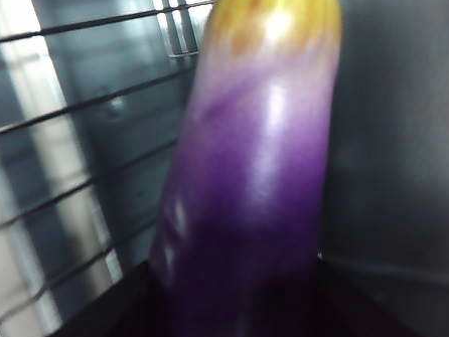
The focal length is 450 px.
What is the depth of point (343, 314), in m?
0.090
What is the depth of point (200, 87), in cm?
10.5
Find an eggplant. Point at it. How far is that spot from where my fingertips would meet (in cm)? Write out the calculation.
Where the fingertips would meet: at (232, 274), depth ~ 12.3 cm
Eggplant: at (246, 228), depth ~ 9.8 cm
Forward = object depth - fingertip depth = 9.8 - 12.3 = -2.5 cm
Right of the fingertips ~ 0.3 cm
Down from the fingertips ~ -1.6 cm
Total distance = sqrt(forward**2 + right**2 + down**2) = sqrt((-2.5)**2 + 0.3**2 + (-1.6)**2) = 3.0 cm
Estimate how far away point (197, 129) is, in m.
0.103
